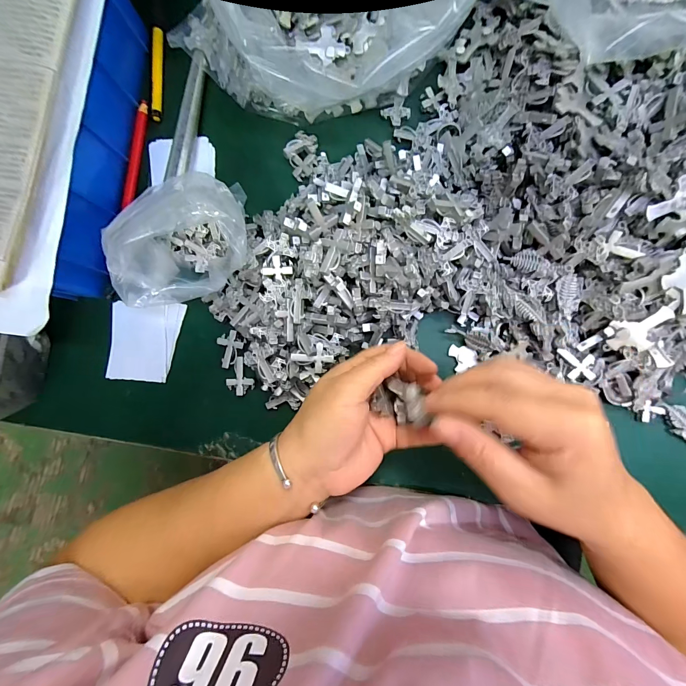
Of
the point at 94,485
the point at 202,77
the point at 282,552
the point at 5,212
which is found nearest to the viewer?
the point at 282,552

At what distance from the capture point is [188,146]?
1.016ft

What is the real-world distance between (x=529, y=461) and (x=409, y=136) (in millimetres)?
285

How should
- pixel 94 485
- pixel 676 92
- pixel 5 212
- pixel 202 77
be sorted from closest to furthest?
pixel 5 212
pixel 676 92
pixel 202 77
pixel 94 485

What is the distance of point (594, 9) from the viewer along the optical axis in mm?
263

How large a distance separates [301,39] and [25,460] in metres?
1.480

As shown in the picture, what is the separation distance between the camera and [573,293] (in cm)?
26.4

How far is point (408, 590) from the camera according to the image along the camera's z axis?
19.5cm

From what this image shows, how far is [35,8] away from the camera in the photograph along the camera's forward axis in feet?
0.724

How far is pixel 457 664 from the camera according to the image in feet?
0.483

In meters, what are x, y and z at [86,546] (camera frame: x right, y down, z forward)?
(-0.170, 0.134, 0.222)

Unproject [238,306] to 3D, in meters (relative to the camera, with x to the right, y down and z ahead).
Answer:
(-0.091, -0.032, 0.293)

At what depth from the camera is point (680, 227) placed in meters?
0.228

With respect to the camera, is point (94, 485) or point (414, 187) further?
point (94, 485)

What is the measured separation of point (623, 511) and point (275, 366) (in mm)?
235

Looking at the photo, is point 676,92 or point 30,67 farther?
point 676,92

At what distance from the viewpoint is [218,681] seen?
13.7cm

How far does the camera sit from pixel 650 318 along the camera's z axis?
0.248 m

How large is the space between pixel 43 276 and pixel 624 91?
44.1cm

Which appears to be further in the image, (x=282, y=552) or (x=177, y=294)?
(x=177, y=294)

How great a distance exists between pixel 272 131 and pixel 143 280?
186mm

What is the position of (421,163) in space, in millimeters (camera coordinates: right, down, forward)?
(67, -153, 287)

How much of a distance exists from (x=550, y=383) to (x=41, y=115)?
1.175 feet
